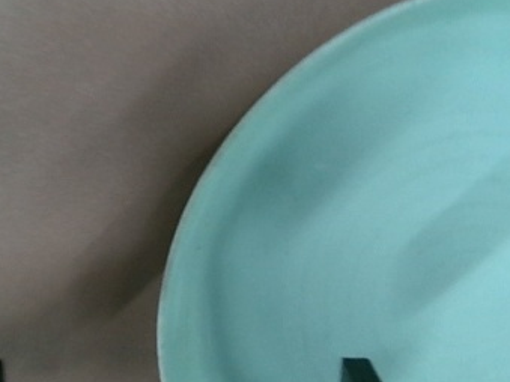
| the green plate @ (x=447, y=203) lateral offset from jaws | right by 7.5 centimeters |
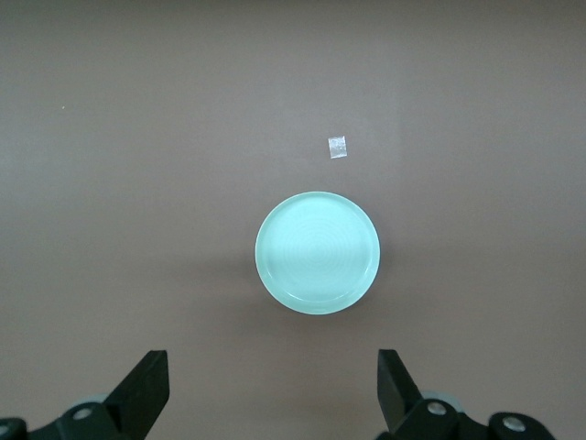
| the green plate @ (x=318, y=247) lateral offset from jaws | right by 4.3 centimeters |
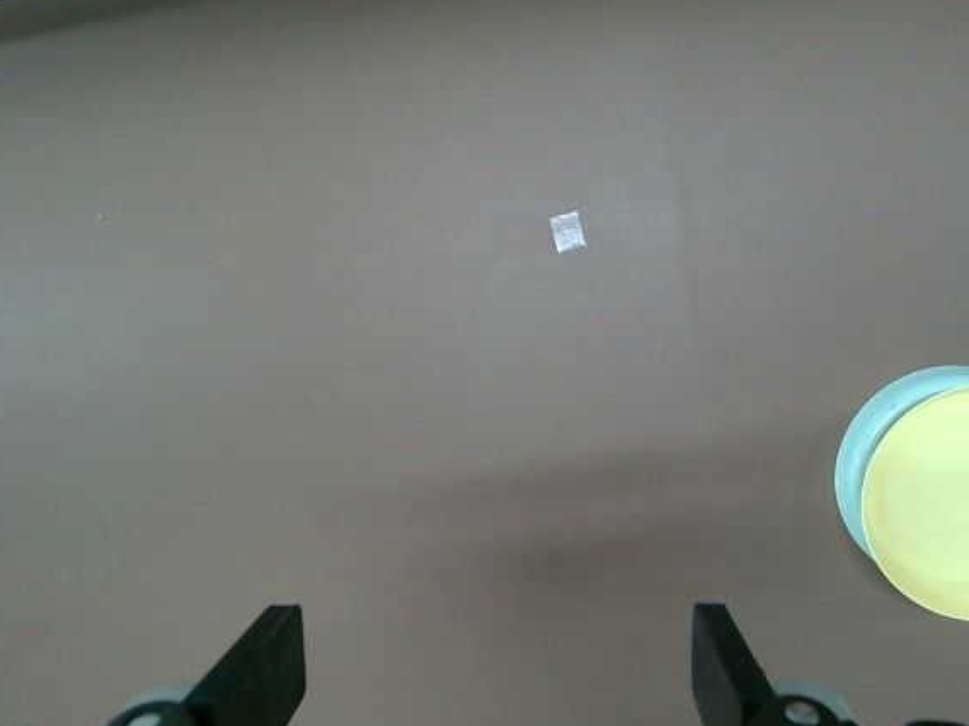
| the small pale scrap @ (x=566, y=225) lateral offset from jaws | right by 3.1 centimeters |
